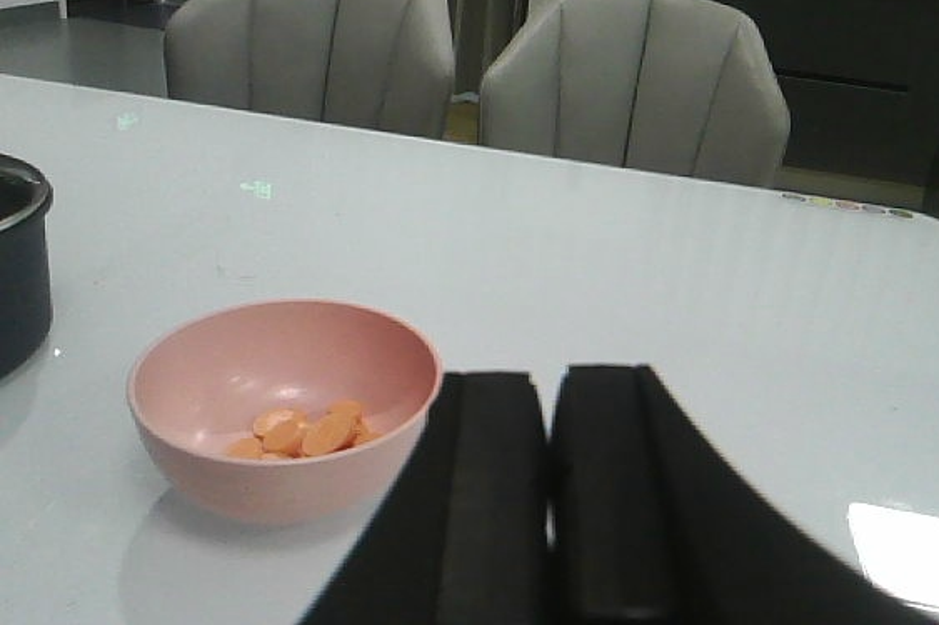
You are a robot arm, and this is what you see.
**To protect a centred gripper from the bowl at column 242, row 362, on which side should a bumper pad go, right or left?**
Left

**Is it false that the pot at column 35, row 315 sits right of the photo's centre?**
Yes

